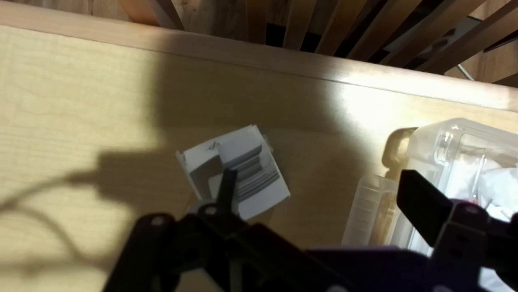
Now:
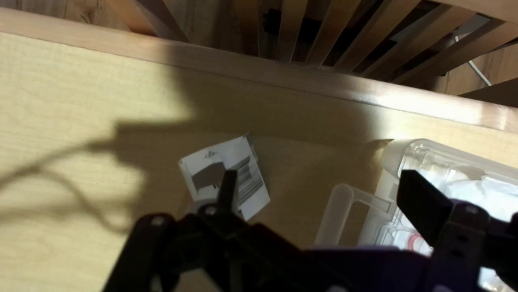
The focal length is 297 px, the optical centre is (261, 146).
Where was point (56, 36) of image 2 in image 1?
[51, 27]
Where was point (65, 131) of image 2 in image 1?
[60, 129]
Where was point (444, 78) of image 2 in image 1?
hidden
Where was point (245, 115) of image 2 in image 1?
[257, 106]
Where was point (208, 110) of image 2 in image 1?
[217, 102]
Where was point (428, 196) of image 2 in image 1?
on the gripper
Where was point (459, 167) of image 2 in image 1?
[490, 154]
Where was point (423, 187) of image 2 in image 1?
on the gripper
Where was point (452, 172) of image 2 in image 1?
[484, 160]
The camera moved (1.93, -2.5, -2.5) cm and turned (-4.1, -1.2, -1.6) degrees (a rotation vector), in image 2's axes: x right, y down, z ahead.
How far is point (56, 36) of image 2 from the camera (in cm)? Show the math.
Same point in image 1: (51, 27)
Lens distortion: small
Without the rotation = (51, 27) rotated by (4.1, 1.2, 1.6) degrees = (57, -2)
Shift in y = -2 - 36 = -38 px
Pixels from centre = -2 - 146 = -148 px
Depth = (focal length * move down - pixels from centre * move ahead) / shift = (297 * (-2.5) - (-148) * (-2.5)) / (-38) = (-742.5 - 370) / (-38) = -1112.5 / (-38) = 29.3 cm
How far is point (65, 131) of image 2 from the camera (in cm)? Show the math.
Same point in image 1: (60, 129)
Lens distortion: small
Without the rotation = (60, 129) rotated by (4.1, 1.2, 1.6) degrees = (68, 102)
Shift in y = 102 - 131 = -29 px
Pixels from centre = 102 - 146 = -44 px
Depth = (focal length * move down - pixels from centre * move ahead) / shift = (297 * (-2.5) - (-44) * (-2.5)) / (-29) = (-742.5 - 110) / (-29) = -852.5 / (-29) = 29.4 cm
